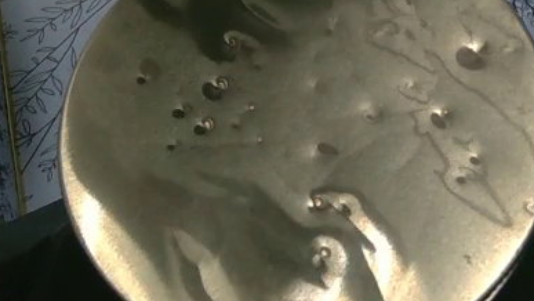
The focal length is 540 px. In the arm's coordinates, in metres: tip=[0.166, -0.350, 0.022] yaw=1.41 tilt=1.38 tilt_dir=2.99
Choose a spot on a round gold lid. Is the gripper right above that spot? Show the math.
Round gold lid: at (308, 136)
Going straight down, the gripper lands at: (318, 165)
Gap right in the picture ~ -0.001 m
Gap up in the picture ~ -0.019 m, after correcting for the viewing angle (in raw pixels, the point is above the landing spot)
Picture right, in the arm's axes = (cos(yaw), sin(yaw)) = (cos(1.41), sin(1.41)) = (0.160, 0.987)
Picture up, in the arm's axes = (-sin(yaw), cos(yaw)) = (-0.987, 0.160)
Move = gap right * picture right + gap up * picture up = -0.001 * (0.160, 0.987) + (-0.019) * (-0.987, 0.160) = (0.019, -0.004) m
Target = tip + move = (0.166, -0.350) + (0.019, -0.004) = (0.185, -0.354) m
Distance to move = sqrt(0.019**2 + (-0.004)**2) = 0.019 m
Lined up (within 0.02 m)? 0.019 < 0.02, so yes
